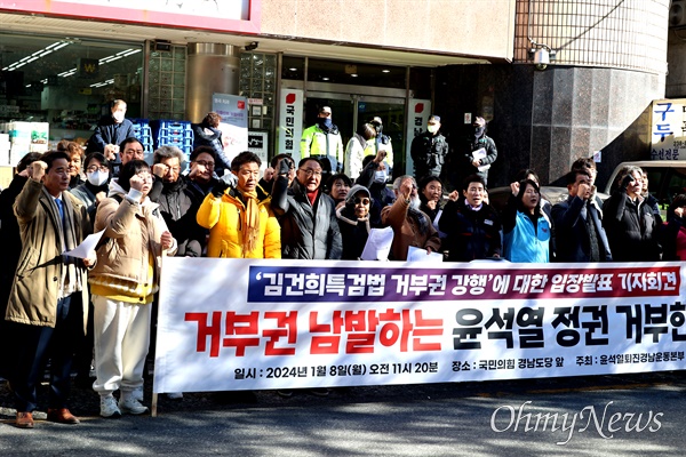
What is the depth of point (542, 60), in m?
18.328
